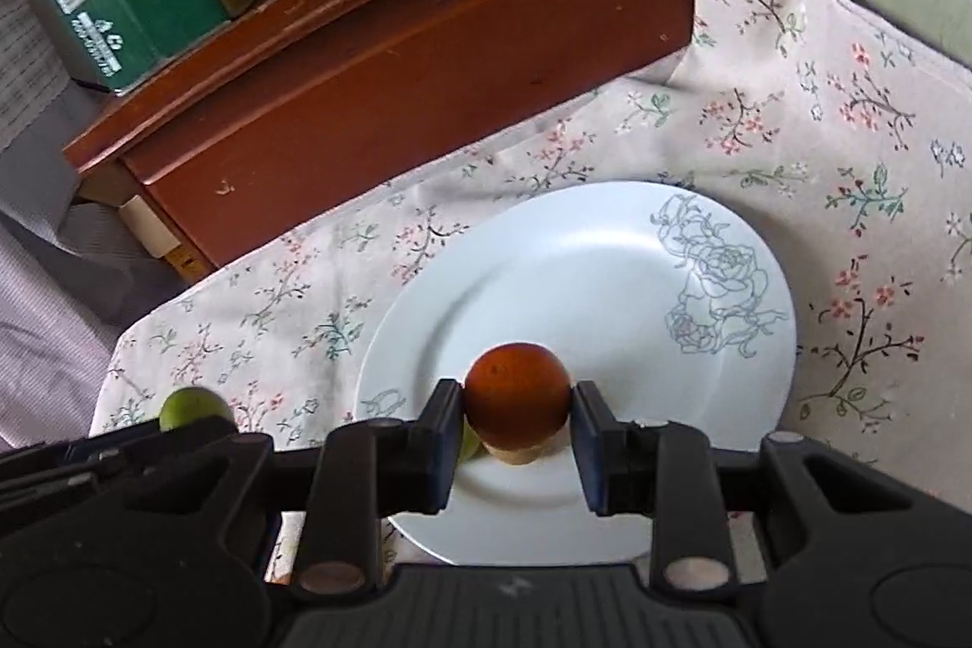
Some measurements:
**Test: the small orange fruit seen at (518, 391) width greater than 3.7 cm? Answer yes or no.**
No

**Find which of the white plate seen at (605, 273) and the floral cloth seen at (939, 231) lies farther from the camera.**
white plate

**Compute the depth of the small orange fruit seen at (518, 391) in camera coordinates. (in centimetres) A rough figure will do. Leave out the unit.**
14

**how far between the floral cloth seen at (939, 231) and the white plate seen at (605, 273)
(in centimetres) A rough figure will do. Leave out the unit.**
16

